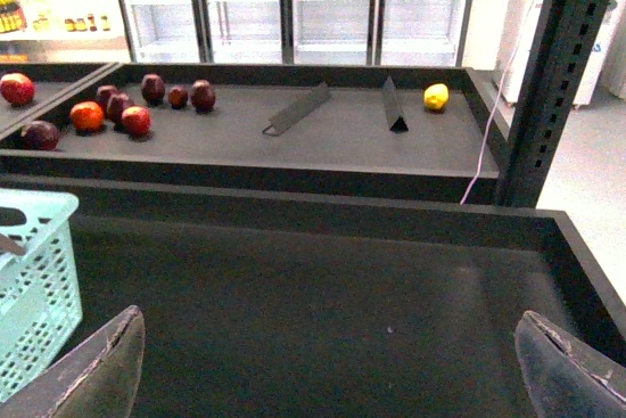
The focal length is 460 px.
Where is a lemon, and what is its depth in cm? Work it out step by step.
Location: (435, 96)
Edge pixels: (436, 83), (436, 112)
Apparent size = 112 - 83 = 29 px
True size ≈ 8.4 cm
Depth = focal length · true size / apparent size = 460 · 8.4 / 29 = 133.2 cm
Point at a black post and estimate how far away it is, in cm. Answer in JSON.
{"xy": [559, 71], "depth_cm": 65.6}
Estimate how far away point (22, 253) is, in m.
0.461
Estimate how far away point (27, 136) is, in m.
1.126
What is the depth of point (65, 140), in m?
1.227
